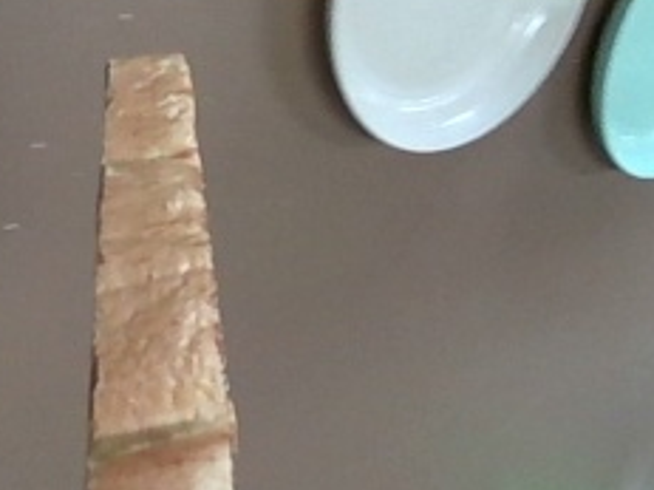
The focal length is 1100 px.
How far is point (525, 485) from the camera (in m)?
0.937
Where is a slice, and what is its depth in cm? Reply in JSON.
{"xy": [162, 420], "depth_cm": 13.4}
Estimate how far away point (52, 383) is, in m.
0.570
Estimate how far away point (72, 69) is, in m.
0.502
